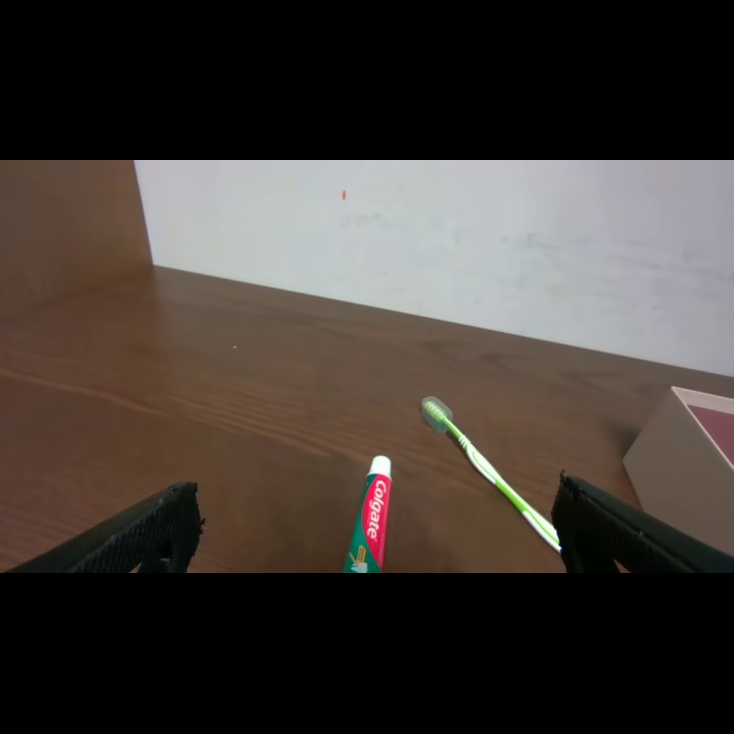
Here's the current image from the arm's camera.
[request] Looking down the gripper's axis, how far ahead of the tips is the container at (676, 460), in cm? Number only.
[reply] 15.5
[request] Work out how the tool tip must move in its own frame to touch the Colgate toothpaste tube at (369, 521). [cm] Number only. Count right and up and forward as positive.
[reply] +0.0, -13.6, +11.3
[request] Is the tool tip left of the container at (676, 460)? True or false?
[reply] True
